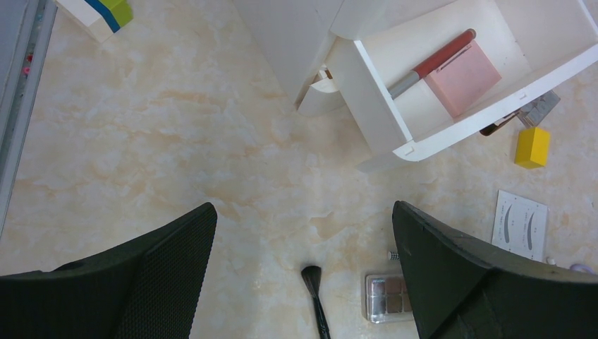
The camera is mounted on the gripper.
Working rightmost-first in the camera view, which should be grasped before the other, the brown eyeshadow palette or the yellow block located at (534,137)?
the yellow block

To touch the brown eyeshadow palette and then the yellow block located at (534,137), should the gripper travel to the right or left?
right

